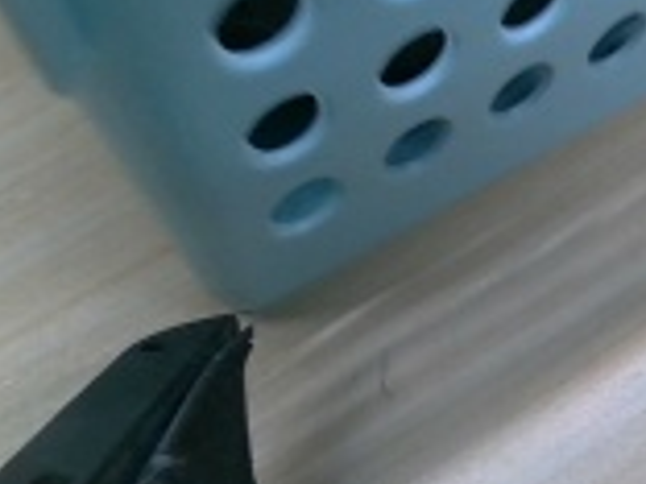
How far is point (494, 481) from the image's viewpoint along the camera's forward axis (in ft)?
0.359

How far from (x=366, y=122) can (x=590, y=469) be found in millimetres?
52

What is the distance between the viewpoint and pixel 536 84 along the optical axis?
111 millimetres

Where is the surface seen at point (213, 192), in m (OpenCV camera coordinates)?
(-0.011, -0.005, 0.094)

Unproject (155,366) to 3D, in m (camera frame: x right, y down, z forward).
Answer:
(-0.015, 0.011, 0.085)

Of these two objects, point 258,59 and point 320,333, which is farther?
point 320,333

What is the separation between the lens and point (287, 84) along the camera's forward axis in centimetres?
8.6

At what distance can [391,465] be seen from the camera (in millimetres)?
112

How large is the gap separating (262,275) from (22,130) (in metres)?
0.051

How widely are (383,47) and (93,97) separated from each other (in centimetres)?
2.7

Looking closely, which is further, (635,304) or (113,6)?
(635,304)

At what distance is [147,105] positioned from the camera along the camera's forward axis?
3.15 inches

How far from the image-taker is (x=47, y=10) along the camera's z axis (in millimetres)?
67

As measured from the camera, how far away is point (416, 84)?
0.097 metres

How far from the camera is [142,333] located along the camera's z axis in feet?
0.410

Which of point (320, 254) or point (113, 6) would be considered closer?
point (113, 6)

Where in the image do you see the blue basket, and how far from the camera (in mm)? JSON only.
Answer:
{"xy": [424, 31], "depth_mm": 93}
